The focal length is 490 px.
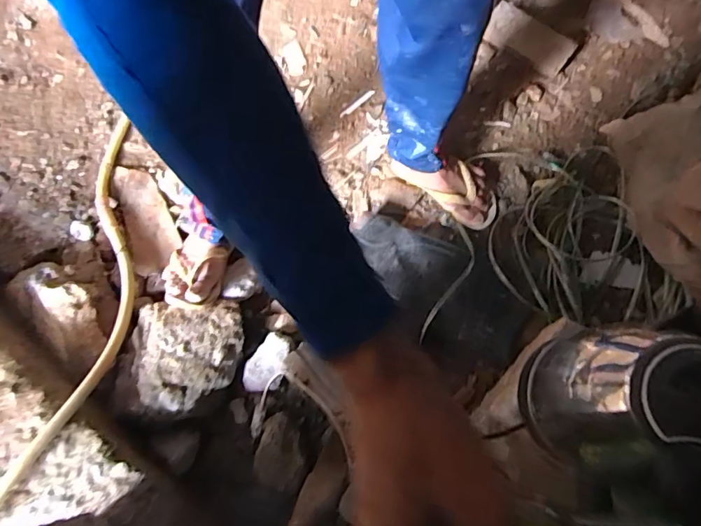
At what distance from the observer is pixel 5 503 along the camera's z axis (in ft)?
2.439

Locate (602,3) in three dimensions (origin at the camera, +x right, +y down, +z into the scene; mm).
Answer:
(587, -605, 1143)

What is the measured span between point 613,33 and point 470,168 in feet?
1.654

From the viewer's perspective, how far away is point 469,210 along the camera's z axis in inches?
38.14

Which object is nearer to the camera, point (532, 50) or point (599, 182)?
point (599, 182)

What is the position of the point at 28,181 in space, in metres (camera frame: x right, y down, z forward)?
(-0.711, -0.180, 1.081)

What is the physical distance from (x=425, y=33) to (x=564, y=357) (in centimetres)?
43.4

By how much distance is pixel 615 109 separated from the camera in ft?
3.454

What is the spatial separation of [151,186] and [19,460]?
22.98 inches

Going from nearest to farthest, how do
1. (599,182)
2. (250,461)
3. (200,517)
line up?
(200,517) → (250,461) → (599,182)

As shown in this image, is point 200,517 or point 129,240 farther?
point 129,240

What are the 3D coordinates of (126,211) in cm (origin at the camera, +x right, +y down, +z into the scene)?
(-48.6, -11.2, 106.2)

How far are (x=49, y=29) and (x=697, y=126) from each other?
4.791ft

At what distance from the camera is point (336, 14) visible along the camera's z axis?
1.177 meters

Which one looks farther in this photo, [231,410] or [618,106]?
[618,106]

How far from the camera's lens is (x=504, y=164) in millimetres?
1035

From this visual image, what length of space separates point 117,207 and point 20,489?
563 mm

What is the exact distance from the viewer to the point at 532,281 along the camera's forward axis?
92.4cm

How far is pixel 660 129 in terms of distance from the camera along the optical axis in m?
1.001

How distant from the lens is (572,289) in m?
0.906

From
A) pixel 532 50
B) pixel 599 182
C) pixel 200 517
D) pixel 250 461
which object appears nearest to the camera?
pixel 200 517

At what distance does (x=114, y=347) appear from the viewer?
870 mm

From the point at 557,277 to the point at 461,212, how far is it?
21.8 cm
